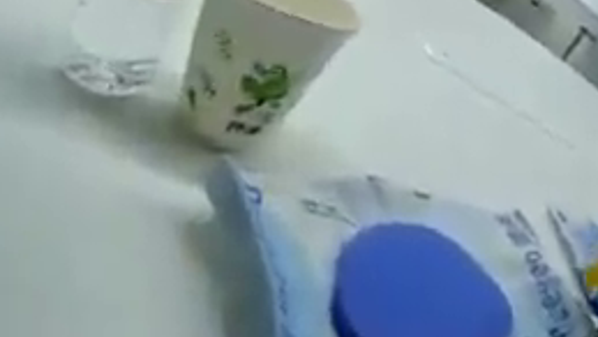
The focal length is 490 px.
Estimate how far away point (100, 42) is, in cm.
21.0
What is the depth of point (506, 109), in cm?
50.7
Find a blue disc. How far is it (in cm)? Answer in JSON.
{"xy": [416, 308], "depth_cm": 20.6}
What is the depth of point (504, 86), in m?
0.570
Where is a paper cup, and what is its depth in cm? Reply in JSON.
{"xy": [271, 21], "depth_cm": 18.5}
